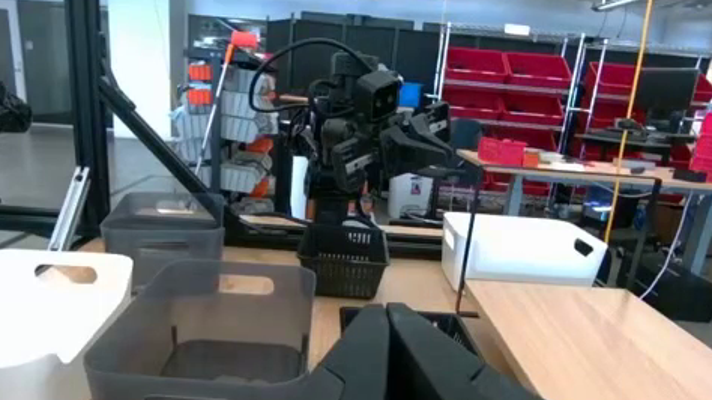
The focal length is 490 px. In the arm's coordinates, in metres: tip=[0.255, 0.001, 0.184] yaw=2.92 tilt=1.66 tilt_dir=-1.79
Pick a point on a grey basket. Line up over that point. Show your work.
Grey basket: pixel (199, 358)
Going straight down, the gripper lands: below the picture
Offset right in the picture ≈ -0.125 m
Offset up in the picture ≈ 0.305 m
Picture right, in the arm's axes = (cos(yaw), sin(yaw)) = (cos(2.92), sin(2.92)) = (-0.976, 0.220)
Picture up, in the arm's axes = (-sin(yaw), cos(yaw)) = (-0.220, -0.976)
Move = offset right × picture right + offset up × picture up = -0.125 × (-0.976, 0.220) + 0.305 × (-0.220, -0.976) = (0.055, -0.325) m
New position = tip + move = (0.255, 0.001) + (0.055, -0.325) = (0.310, -0.324) m
Distance to move = √(0.055² + (-0.325)²) = 0.330 m
Lined up already (within 0.02 m)? 0.330 ≥ 0.02, so no
